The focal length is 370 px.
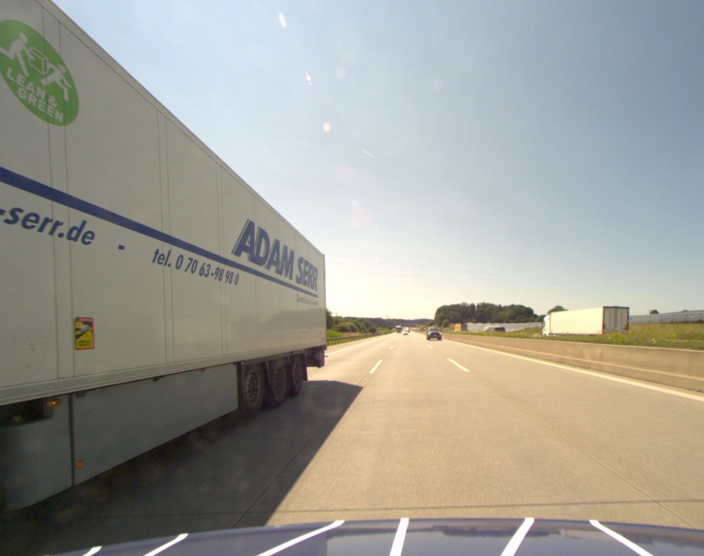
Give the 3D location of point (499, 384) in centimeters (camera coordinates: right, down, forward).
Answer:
(426, 304, 984)

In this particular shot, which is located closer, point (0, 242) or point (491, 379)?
point (0, 242)

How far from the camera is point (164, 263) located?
4333 millimetres

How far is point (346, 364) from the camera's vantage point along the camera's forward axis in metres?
18.1

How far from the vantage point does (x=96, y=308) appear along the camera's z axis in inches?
133

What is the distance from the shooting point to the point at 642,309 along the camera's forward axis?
3133 centimetres

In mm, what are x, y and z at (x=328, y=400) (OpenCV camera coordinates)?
(-548, 2959, 8729)

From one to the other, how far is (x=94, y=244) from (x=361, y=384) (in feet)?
28.6

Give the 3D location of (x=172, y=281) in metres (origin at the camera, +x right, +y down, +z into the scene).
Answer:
(-1.93, 0.08, 4.42)

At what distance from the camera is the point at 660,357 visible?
818cm

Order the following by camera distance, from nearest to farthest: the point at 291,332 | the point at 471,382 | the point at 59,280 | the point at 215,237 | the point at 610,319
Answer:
1. the point at 59,280
2. the point at 215,237
3. the point at 291,332
4. the point at 471,382
5. the point at 610,319

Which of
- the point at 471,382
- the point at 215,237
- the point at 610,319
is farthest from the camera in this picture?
the point at 610,319

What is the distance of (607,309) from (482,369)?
27941 millimetres

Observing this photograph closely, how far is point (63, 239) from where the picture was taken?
3183 mm

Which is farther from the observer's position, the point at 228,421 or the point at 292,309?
the point at 292,309

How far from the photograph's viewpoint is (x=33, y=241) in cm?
297

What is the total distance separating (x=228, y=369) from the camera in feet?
18.2

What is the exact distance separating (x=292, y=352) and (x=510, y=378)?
7080 millimetres

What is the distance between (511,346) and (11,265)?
2248cm

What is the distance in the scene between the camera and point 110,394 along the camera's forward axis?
3.45 metres

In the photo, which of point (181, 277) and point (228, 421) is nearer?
point (181, 277)

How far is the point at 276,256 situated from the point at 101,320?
15.0ft

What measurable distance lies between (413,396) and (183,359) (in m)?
5.78
